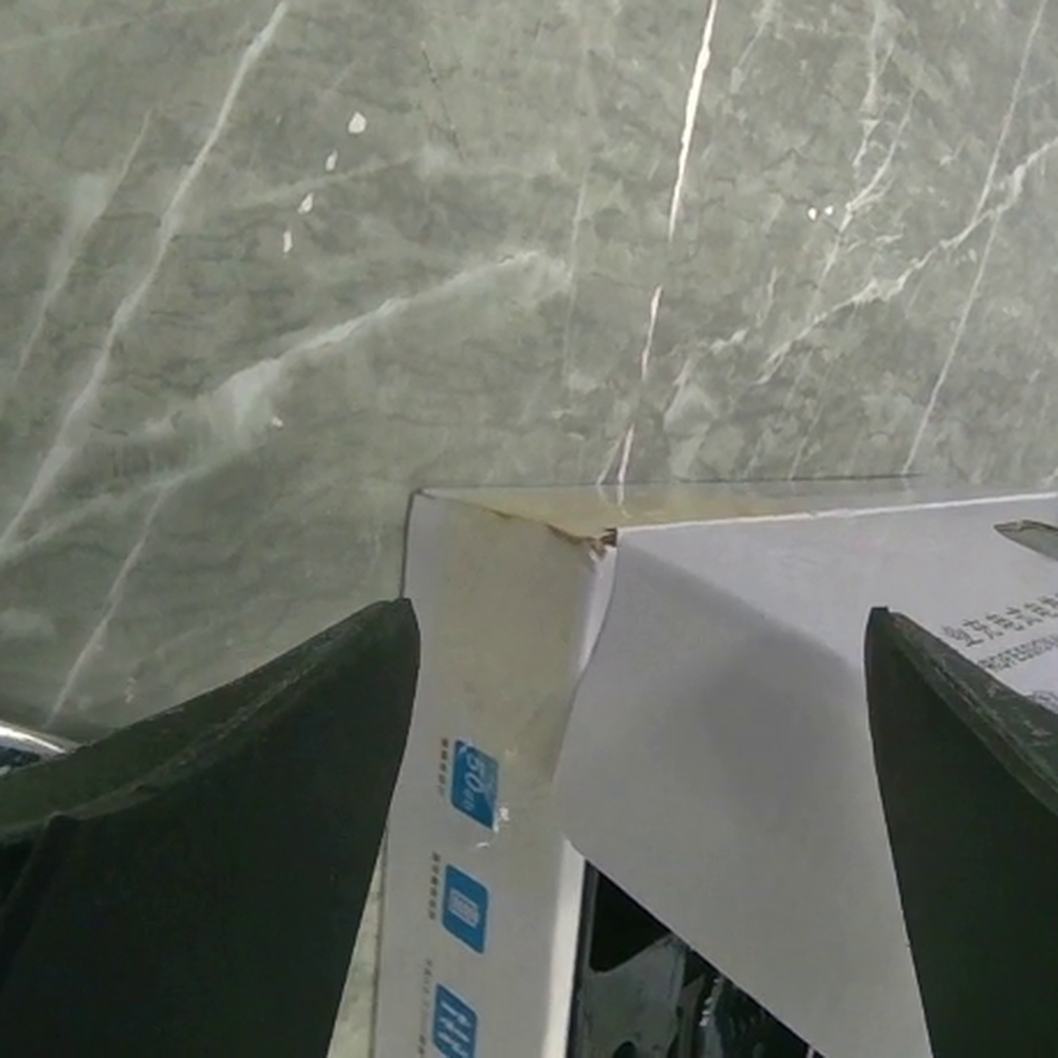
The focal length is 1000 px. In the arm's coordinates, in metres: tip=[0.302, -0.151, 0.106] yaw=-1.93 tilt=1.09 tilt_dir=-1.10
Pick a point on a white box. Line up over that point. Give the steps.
White box: at (671, 597)
Going straight down, the gripper lands at: (290, 541)
Gap right in the picture ~ 0.024 m
Gap up in the picture ~ -0.003 m
Picture right, in the arm's axes = (cos(yaw), sin(yaw)) = (cos(-1.93), sin(-1.93)) = (-0.352, -0.936)
Picture up, in the arm's axes = (-sin(yaw), cos(yaw)) = (0.936, -0.352)
Move = gap right * picture right + gap up * picture up = 0.024 * (-0.352, -0.936) + (-0.003) * (0.936, -0.352) = (-0.011, -0.021) m
Target = tip + move = (0.302, -0.151) + (-0.011, -0.021) = (0.291, -0.172) m
Length of the move = sqrt((-0.011)**2 + (-0.021)**2) = 0.024 m
Lined up before moving (within 0.02 m)? 0.024 >= 0.02, so no
